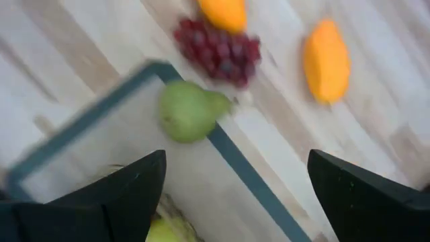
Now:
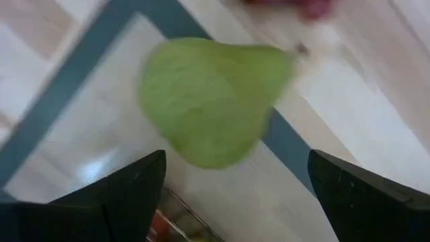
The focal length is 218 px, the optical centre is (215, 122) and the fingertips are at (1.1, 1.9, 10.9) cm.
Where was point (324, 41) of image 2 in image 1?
[246, 98]
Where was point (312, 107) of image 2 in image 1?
[241, 129]
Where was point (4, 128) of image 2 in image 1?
[41, 132]
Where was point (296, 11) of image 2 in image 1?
[232, 83]
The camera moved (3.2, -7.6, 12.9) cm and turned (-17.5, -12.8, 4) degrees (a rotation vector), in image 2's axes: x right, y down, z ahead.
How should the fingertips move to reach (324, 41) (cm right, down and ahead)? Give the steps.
In image 1: (246, 98)
Lens distortion: small
Without the rotation = (246, 98) rotated by (17.5, 12.8, -4) degrees = (299, 17)
Disparity in x = 299 − 324 = -25 px
Pixels from centre = 299 − 215 = 84 px
Depth = (focal length × move right − pixels from centre × move ahead) / disparity = (218 × 3.2 − 84 × 12.9) / (-25) = (697.6 − 1083.6) / (-25) = -386 / (-25) = 15.4 cm
Right of the camera = (x − centre x) × depth / focal length = (324 − 215) × 15.4 / 218 = 7.7 cm
Down from the camera = (y − centre y) × depth / focal length = (41 − 122) × 15.4 / 218 = -5.7 cm
Offset = (right, down, depth) − fingertips = (7.7, -5.7, 15.4) − (1.1, 1.9, 10.9) = (6.6, -7.6, 4.5) cm
Would the fingertips close on that exact spot? no
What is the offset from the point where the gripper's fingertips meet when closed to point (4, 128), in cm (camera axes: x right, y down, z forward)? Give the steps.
In image 1: (41, 132)
Lens distortion: small
Without the rotation = (41, 132) rotated by (17.5, 12.8, -4) degrees = (106, 77)
Disparity in x = 106 − 4 = 102 px
Pixels from centre = 106 − 215 = -109 px
Depth = (focal length × move right − pixels from centre × move ahead) / disparity = (218 × 3.2 − (-109) × 12.9) / 102 = (697.6 − (-1406.1)) / 102 = 2103.7 / 102 = 20.6 cm
Right of the camera ≈ -20.2 cm
Down from the camera ≈ 0.6 cm
Offset = (right, down, depth) − fingertips = (-20.2, 0.6, 20.6) − (1.1, 1.9, 10.9) = (-21.3, -1.3, 9.7) cm
Would the fingertips close on that exact spot? no
